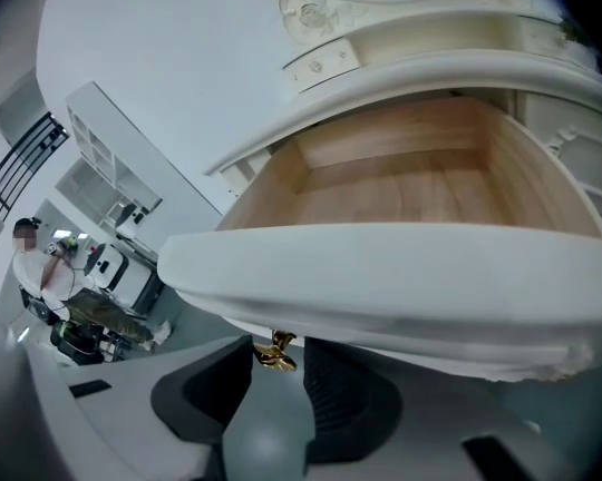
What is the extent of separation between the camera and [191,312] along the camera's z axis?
1.214 meters

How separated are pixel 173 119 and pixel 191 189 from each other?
583 mm

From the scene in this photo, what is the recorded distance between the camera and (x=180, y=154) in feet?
2.916

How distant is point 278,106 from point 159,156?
1030mm

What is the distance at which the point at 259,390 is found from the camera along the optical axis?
0.619 meters

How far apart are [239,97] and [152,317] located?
2438 millimetres

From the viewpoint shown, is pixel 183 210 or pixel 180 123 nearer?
pixel 180 123

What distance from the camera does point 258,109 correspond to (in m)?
0.556

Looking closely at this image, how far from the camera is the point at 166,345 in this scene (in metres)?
1.077

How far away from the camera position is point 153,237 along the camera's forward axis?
2.992ft

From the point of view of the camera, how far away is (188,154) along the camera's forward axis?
86.8 cm

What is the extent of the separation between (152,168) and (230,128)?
76.0 centimetres

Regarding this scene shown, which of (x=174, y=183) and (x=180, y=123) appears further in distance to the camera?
(x=174, y=183)

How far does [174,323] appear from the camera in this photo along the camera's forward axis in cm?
122.8

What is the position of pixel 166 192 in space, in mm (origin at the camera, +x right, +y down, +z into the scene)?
(-970, -375, 985)

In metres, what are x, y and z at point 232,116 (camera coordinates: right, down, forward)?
(-0.281, -0.548, 0.604)

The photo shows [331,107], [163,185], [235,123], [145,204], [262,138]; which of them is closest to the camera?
[331,107]

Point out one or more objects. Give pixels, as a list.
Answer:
- small gold handle (277, 352)
